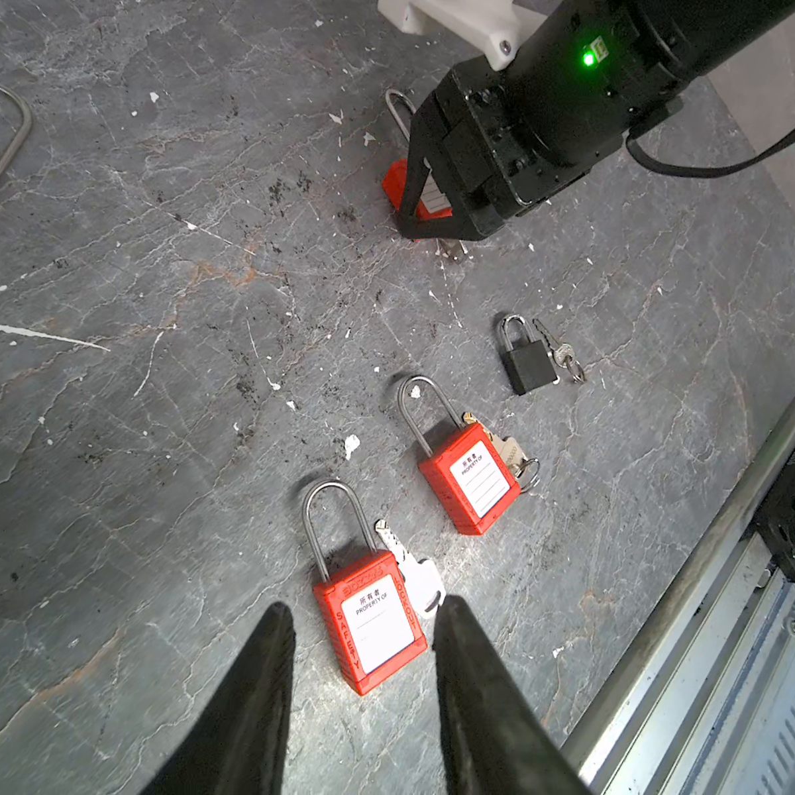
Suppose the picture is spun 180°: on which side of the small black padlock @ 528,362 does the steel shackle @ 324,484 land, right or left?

right

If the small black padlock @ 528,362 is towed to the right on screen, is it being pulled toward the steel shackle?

no

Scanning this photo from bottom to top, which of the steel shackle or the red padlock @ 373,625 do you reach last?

the steel shackle

